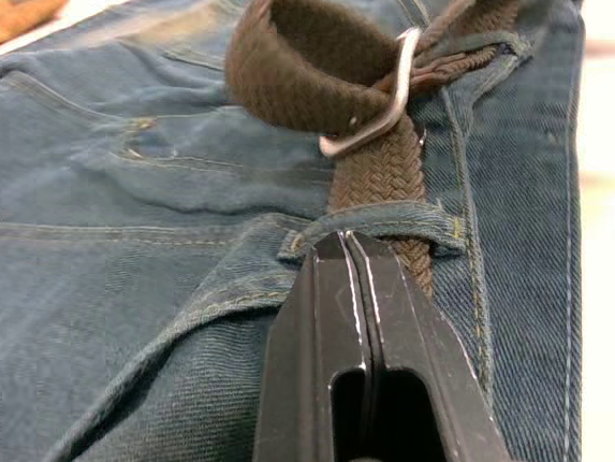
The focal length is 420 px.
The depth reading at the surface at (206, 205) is 162 millimetres.
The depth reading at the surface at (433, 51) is 167 millimetres.
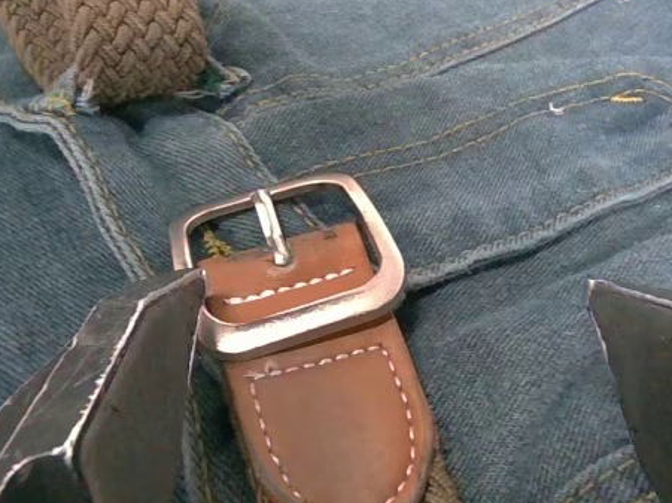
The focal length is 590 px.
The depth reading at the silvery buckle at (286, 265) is 115 millimetres.
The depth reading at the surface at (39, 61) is 149 millimetres.
